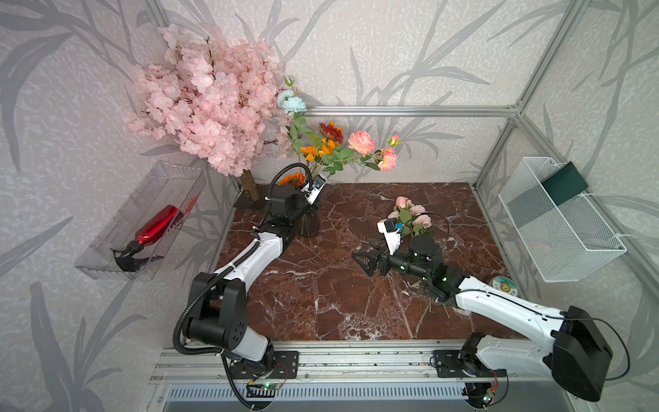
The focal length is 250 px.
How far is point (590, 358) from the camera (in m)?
0.409
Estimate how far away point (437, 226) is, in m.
1.079
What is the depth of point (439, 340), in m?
0.809
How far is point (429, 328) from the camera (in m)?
0.819
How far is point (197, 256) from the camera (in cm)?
96.5
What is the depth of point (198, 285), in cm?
45.1
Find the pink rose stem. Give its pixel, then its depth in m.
(401, 201), 1.047 m
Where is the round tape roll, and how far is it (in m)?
(503, 283), 0.828 m
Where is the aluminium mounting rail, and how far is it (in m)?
(398, 362), 0.766 m
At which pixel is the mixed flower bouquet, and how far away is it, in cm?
(324, 151), 80.8 cm
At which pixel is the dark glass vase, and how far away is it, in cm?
(308, 226), 100.7 cm
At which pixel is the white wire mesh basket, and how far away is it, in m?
(573, 235), 0.614 m
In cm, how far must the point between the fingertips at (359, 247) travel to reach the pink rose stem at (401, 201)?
39.5
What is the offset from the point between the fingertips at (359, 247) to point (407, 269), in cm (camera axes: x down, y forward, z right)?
4.2, -8.8, 12.0
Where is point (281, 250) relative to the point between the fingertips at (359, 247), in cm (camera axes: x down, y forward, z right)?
-1.1, -10.2, -19.8
